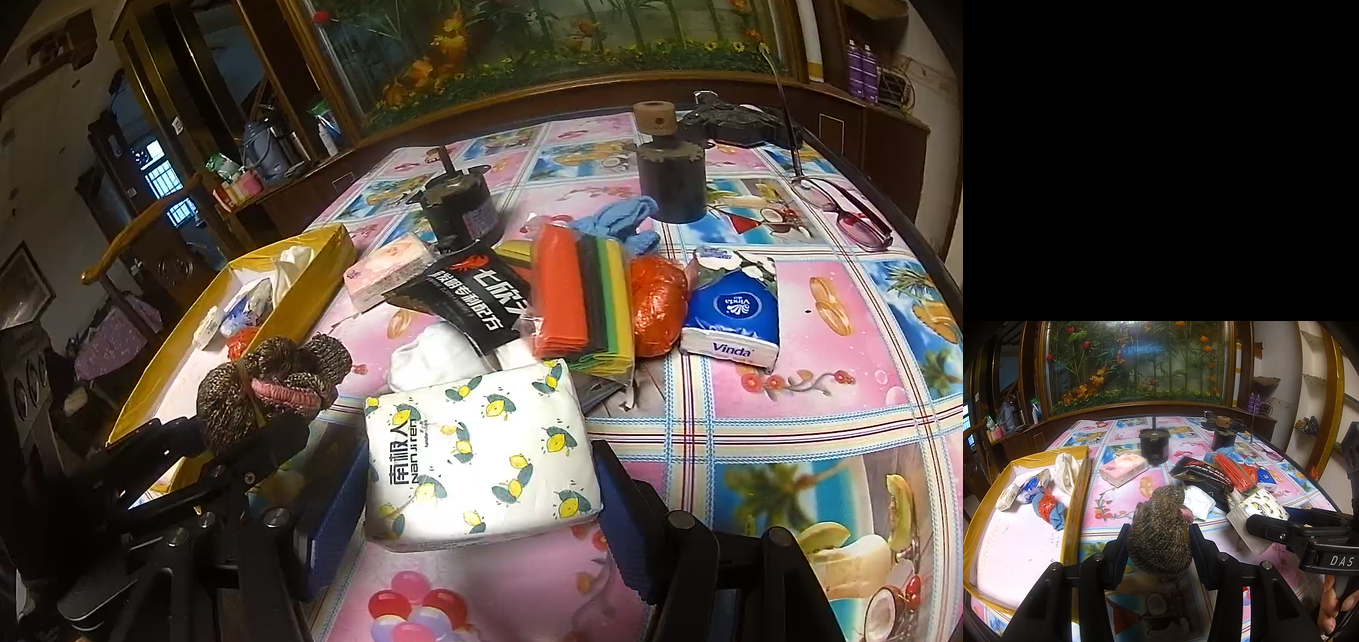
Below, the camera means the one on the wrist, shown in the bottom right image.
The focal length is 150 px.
**Question:** Distance of the spot at (x=1134, y=610) relative to the table located at (x=1121, y=499)?
**Answer:** 16.2 cm

**Question:** what is distance of the table located at (x=1121, y=499) to the camera
**Answer:** 23.0 cm

**Question:** For this image, determine the depth of the spot at (x=1134, y=610).
**Answer:** 10.7 cm

**Question:** Depth to the spot at (x=1139, y=558), please.
**Answer:** 8.6 cm

**Question:** Camera distance of the spot at (x=1095, y=395)?
**Answer:** 109.0 cm

